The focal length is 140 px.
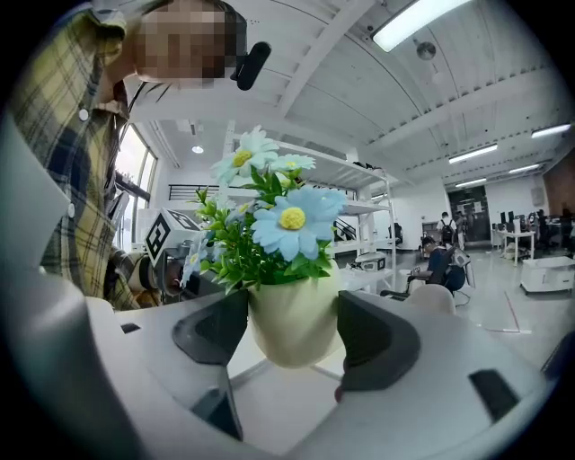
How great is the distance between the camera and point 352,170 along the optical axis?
1302 millimetres

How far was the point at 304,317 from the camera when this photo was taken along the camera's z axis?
0.08m

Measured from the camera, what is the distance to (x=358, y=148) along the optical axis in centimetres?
157.4

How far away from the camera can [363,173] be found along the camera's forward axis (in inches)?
55.68

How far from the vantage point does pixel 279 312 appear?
0.07 meters

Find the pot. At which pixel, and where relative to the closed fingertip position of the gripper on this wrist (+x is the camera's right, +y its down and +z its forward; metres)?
(293, 314), offset (0.009, 0.002, -0.032)

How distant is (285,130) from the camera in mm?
1186

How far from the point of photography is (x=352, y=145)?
1.51m

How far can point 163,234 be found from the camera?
0.448 feet
